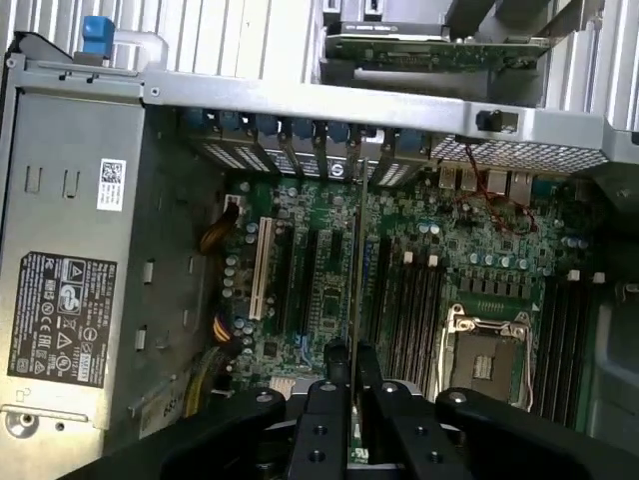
Camera distance of the processor socket at pixel (486, 354) (inches)?
Around 13.1 in.

Which is nearer to the camera, would you say: the point at (59, 452) or the point at (169, 337)?
The point at (59, 452).

closer to camera: the point at (420, 81) or the point at (65, 437)?
The point at (65, 437).

Give me the range from the camera to the point at (167, 165). Use inches.
Around 9.0 in.

